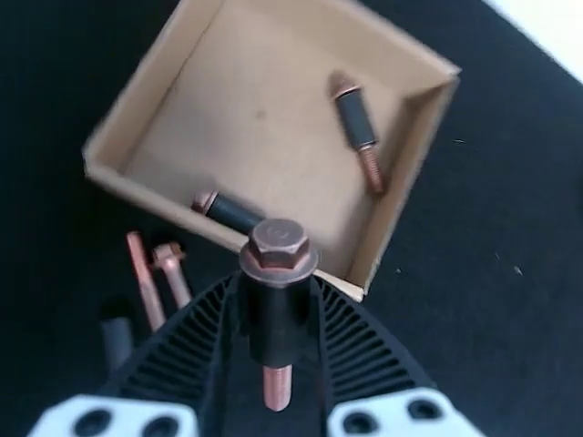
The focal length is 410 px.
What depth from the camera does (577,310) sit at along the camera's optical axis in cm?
29.0

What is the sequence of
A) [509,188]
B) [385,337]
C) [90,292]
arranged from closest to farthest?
[385,337], [90,292], [509,188]

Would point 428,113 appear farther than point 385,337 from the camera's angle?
Yes

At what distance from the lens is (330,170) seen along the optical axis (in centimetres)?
26.6

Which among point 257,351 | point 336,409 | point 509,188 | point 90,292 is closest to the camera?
point 336,409

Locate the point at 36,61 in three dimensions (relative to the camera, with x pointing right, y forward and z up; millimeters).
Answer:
(-148, 245, 90)

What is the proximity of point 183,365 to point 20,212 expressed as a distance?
19.3 centimetres

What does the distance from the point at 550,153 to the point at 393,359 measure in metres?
0.288

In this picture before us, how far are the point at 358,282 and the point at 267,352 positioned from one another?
0.370 ft

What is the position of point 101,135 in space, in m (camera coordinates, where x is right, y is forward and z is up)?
(-0.094, 0.211, 0.039)

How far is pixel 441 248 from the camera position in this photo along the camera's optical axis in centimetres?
27.6

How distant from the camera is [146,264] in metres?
0.232

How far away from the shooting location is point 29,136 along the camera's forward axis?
0.238m

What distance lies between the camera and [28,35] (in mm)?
247

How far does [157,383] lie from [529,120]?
0.323 m

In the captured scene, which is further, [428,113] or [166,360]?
[428,113]

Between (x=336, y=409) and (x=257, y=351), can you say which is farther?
(x=257, y=351)

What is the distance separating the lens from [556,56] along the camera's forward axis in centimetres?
32.6

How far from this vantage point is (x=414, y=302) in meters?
0.266

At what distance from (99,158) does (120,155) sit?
0.022 metres

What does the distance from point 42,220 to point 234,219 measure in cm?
10.7

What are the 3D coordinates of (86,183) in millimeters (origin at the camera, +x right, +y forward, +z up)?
(-117, 243, 17)

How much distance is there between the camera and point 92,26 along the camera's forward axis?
0.256m
